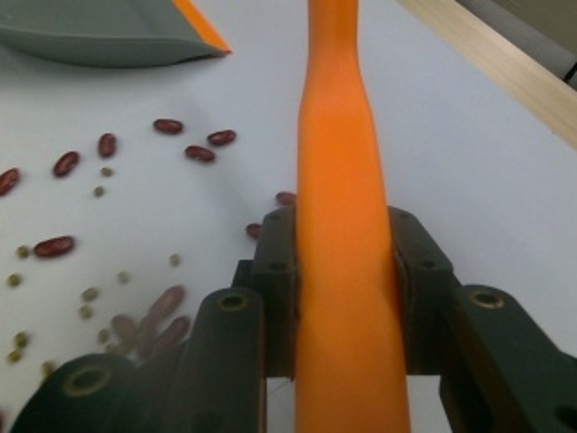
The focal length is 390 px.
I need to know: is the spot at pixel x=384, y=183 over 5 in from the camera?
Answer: yes
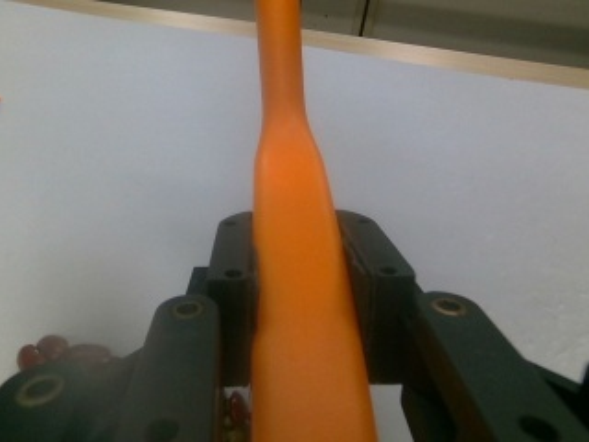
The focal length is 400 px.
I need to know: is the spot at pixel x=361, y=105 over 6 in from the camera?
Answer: yes
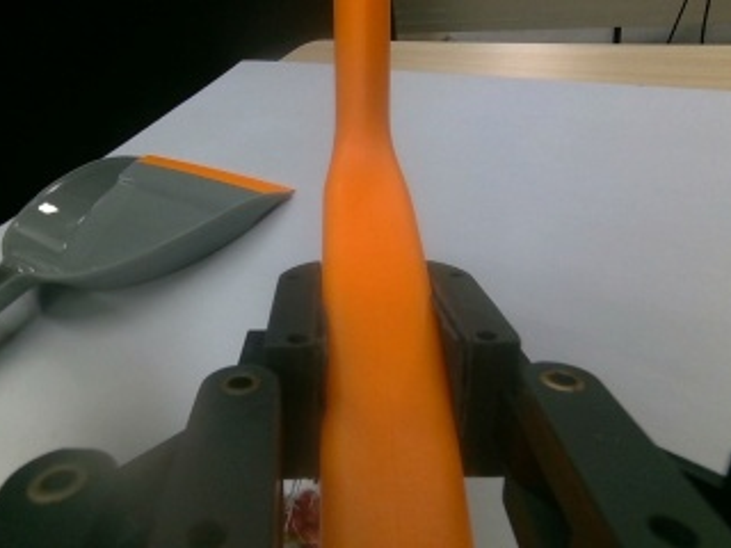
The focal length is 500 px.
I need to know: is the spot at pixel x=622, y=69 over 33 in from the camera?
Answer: no
